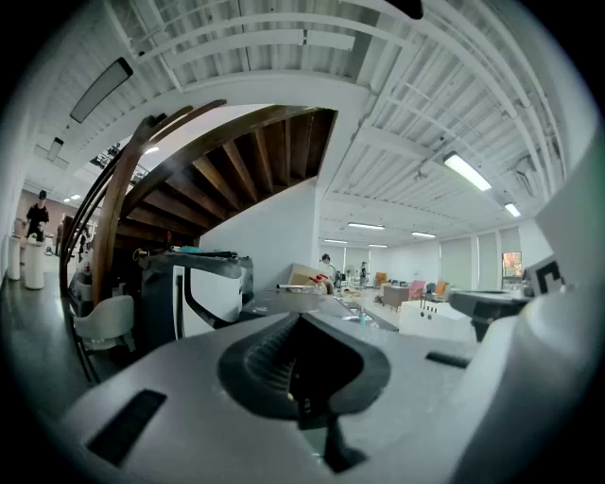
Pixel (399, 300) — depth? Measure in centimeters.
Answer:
355.1
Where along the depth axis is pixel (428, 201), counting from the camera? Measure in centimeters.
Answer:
258.7
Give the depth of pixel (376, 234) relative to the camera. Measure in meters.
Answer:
5.032
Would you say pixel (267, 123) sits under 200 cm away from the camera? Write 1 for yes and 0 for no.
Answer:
1
